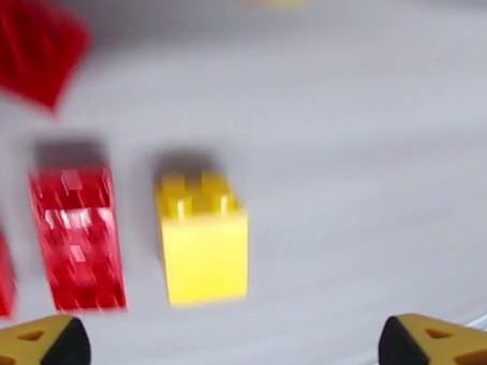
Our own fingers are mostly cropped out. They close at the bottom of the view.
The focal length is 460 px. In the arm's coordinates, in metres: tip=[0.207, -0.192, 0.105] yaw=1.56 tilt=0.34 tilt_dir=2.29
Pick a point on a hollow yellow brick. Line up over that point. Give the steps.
Hollow yellow brick: pixel (201, 215)
Spot straight below the gripper: (174, 220)
Error right in the image ≈ 0.010 m
Error up in the image ≈ 0.000 m
Image right, in the arm's axes = (cos(yaw), sin(yaw)) = (cos(1.56), sin(1.56)) = (0.011, 1.000)
Image up, in the arm's axes = (-sin(yaw), cos(yaw)) = (-1.000, 0.011)
Move = error right × image right + error up × image up = 0.010 × (0.011, 1.000) + 0.000 × (-1.000, 0.011) = (0.000, 0.010) m
New position = tip + move = (0.207, -0.192) + (0.000, 0.010) = (0.207, -0.182) m
Length of the move = √(0.000² + 0.010²) = 0.010 m
Lined up before moving (within 0.02 m)? 0.010 < 0.02, so yes
